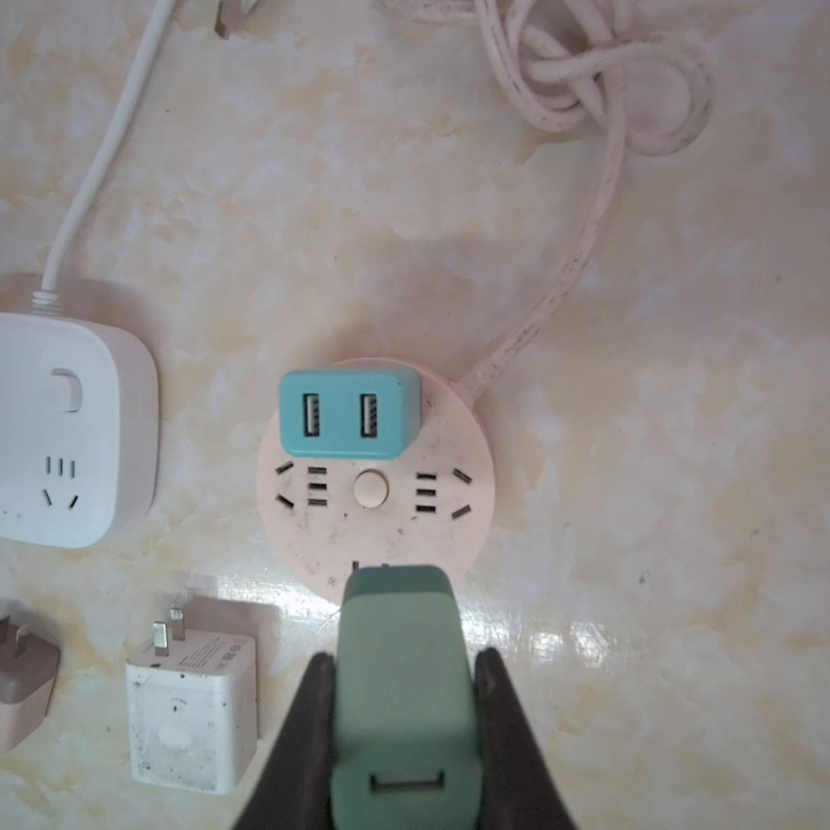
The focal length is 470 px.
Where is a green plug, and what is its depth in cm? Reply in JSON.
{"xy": [404, 782], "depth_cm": 7.6}
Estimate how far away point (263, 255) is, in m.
0.22
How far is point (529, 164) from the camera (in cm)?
19.5
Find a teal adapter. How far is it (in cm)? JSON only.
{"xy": [349, 413], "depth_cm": 14.0}
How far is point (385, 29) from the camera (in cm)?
19.8
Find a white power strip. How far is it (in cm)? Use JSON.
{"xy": [45, 387], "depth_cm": 20.5}
